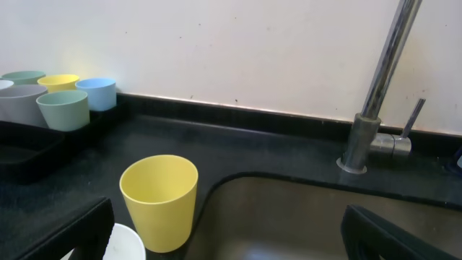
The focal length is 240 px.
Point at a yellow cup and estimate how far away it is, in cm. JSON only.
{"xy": [159, 179], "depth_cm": 26.8}
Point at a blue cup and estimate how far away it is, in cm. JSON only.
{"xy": [103, 97], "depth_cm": 46.2}
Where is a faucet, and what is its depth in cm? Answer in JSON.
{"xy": [366, 141], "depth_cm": 35.1}
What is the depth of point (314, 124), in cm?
46.1
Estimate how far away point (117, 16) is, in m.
0.465
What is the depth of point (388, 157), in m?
0.411
